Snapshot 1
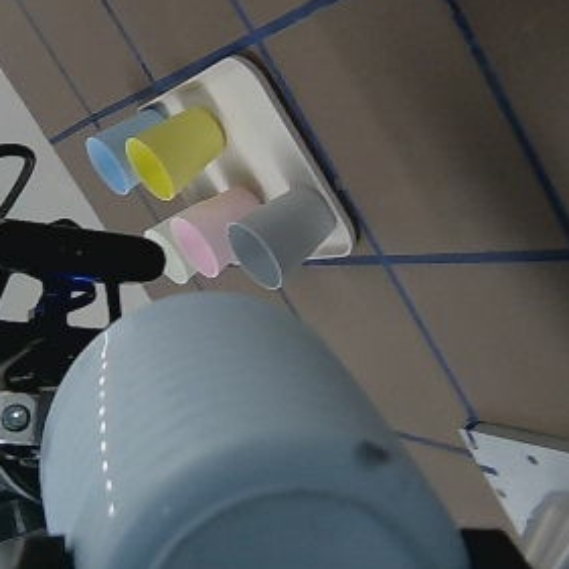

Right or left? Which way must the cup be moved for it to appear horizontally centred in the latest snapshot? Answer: right
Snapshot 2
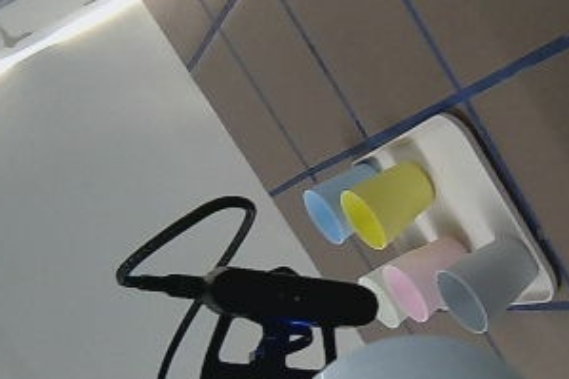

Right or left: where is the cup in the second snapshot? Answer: right
